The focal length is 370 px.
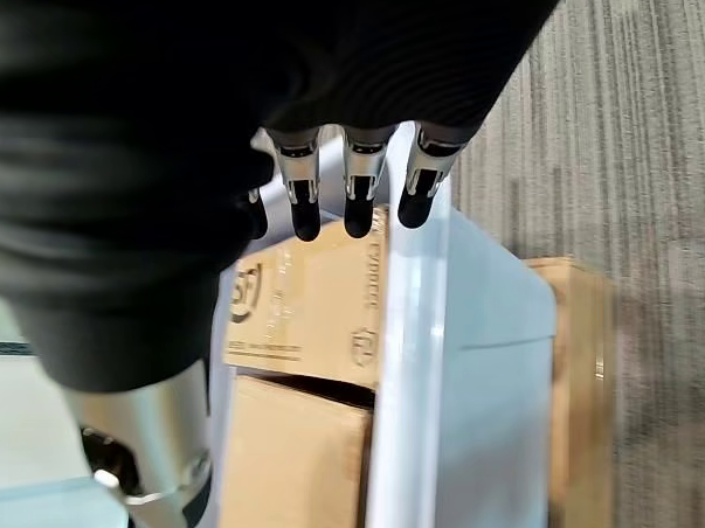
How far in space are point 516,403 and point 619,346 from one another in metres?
0.275

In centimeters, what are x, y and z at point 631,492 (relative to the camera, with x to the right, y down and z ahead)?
(32.8, 26.8, 42.4)

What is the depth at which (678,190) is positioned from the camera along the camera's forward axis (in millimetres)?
457

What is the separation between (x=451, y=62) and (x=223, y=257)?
51 mm

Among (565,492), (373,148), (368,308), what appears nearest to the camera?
(373,148)

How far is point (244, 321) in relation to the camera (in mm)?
341

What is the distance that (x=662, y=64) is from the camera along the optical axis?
492 millimetres

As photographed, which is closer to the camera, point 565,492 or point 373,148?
point 373,148

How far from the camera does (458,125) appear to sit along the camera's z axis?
9.0cm

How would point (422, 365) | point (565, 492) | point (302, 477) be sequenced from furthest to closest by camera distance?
point (565, 492)
point (302, 477)
point (422, 365)

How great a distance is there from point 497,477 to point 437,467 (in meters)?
0.087

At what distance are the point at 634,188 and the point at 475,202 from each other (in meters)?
0.210

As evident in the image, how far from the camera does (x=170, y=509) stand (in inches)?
2.96

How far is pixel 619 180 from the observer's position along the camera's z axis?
50.0 centimetres

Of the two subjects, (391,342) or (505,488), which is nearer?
(391,342)

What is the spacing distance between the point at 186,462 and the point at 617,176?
0.594m

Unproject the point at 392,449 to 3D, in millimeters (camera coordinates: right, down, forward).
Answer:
(16, 76, 147)

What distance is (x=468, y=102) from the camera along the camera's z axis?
79mm

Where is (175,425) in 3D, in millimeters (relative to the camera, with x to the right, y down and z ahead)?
(-33, 30, 66)

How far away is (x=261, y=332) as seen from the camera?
0.318m

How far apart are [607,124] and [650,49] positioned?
0.103m

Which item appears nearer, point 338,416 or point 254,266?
point 338,416

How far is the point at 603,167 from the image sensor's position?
515mm
